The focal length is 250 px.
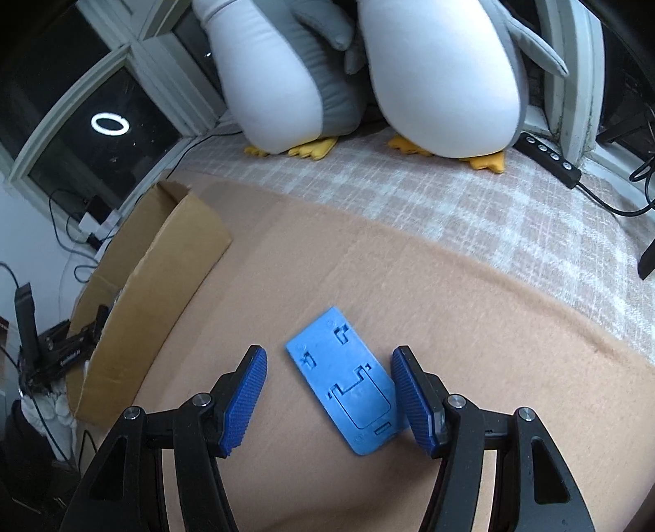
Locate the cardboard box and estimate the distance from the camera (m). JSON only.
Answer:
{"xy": [163, 254], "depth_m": 0.165}

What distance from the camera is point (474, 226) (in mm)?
143

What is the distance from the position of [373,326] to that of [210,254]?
0.497 ft

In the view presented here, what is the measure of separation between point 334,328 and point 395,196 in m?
0.108

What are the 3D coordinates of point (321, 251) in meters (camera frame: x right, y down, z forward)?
(-0.004, -0.010, 0.176)

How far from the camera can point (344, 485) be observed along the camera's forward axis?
92 millimetres

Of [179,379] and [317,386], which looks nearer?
[317,386]

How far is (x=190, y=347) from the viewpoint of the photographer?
0.178 m

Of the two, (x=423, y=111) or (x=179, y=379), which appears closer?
(x=423, y=111)

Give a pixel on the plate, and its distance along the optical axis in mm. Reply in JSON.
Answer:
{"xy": [348, 382], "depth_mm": 117}

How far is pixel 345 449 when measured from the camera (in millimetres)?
103

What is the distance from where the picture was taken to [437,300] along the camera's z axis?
0.420 feet

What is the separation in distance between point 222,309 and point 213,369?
4.8cm

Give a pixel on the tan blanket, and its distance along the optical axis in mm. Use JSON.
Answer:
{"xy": [471, 328], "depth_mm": 113}

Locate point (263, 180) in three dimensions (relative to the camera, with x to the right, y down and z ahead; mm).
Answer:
(-71, -96, 266)

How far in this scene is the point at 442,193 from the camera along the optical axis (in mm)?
166

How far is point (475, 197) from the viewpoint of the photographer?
0.505 feet

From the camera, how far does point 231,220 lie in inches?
9.55

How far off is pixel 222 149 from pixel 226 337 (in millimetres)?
370

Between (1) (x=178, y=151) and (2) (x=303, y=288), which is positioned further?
(1) (x=178, y=151)
